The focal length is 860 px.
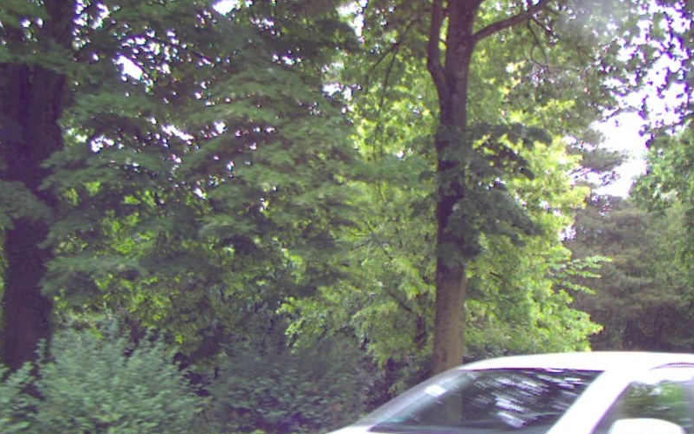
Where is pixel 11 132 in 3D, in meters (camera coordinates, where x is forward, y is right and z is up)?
(10.83, -4.34, 1.08)

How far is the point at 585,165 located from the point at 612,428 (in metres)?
37.1

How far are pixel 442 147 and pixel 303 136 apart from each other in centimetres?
283

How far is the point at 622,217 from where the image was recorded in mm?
41023

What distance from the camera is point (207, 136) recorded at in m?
9.03

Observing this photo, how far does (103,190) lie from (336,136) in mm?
4614

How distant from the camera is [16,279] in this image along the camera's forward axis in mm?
12673

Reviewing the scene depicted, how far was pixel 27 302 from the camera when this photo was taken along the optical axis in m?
12.7

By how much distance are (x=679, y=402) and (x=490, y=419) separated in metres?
1.08

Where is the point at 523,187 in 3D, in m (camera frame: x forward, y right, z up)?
(21.62, 4.11, 0.60)

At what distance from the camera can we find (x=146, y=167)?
939 cm

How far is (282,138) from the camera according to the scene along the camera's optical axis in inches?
349

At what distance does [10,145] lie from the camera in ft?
41.3

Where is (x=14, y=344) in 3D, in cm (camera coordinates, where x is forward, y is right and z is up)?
(1266, -518, -187)

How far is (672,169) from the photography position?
3128 centimetres

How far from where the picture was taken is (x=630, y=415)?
483 cm

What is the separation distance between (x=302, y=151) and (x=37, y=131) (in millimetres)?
5320
